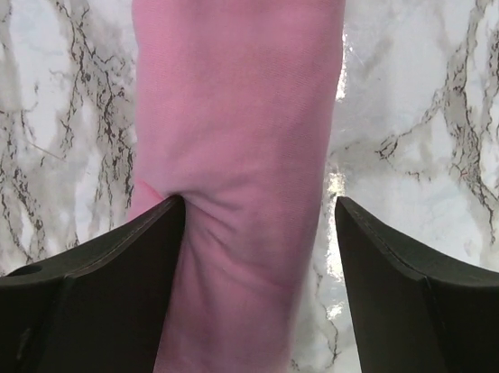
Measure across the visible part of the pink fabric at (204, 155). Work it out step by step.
Actual size ≈ 7.3 cm
Edges: (136, 154), (325, 157)
Apparent size = √((325 − 136)² + (157 − 154)²) = 189 px
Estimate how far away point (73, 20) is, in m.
0.16
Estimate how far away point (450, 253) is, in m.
0.19
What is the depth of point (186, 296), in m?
0.13
